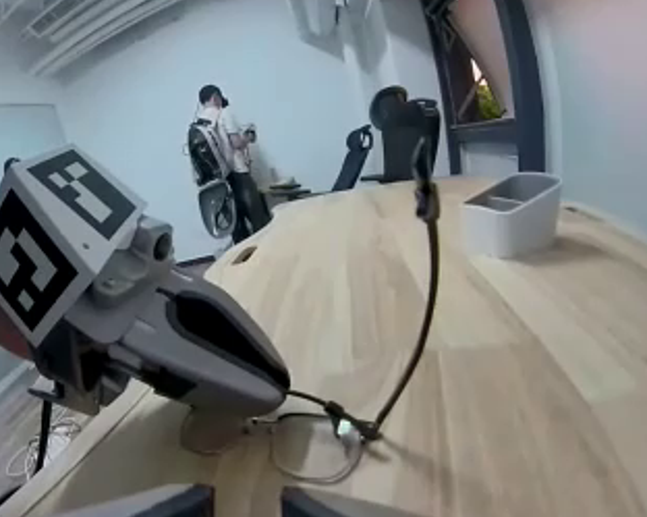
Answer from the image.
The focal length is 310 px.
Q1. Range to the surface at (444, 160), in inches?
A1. It's 87.9in away.

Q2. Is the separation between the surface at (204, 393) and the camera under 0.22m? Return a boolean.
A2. True

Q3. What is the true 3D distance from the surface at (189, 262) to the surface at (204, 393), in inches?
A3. Approximately 151.4in.

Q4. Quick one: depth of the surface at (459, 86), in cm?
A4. It's about 200.8cm away.

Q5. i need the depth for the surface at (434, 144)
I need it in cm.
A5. It's 152.8cm away.

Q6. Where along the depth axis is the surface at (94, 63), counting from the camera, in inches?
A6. About 109.1in.

